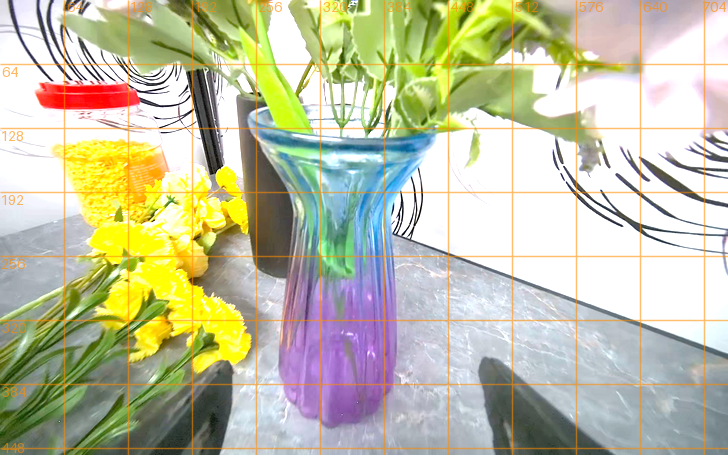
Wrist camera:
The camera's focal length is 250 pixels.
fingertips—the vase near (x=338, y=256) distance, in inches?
About 3in.
